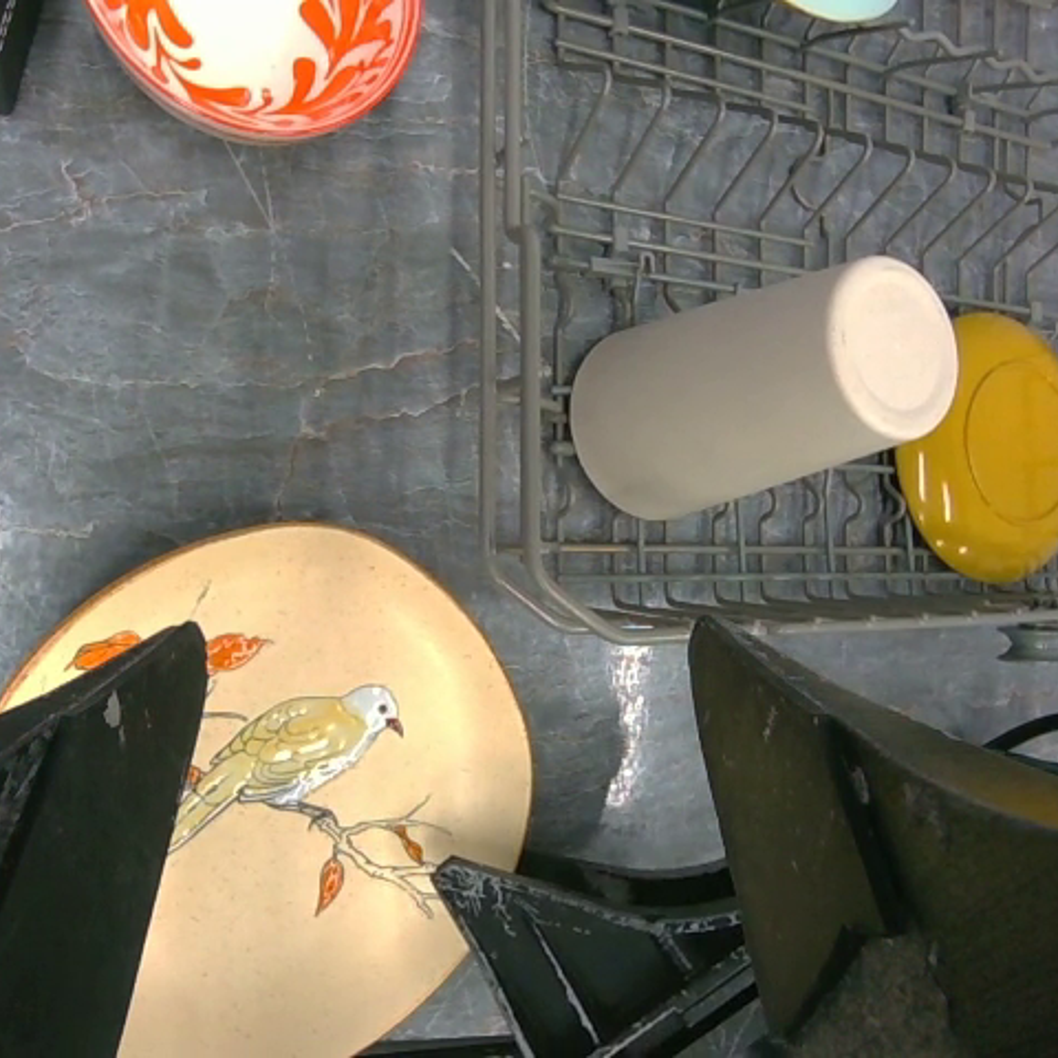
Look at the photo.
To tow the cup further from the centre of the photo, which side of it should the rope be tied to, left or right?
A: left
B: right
B
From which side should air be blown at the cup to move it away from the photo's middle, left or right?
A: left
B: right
A
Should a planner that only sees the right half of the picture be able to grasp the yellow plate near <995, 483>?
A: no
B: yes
B
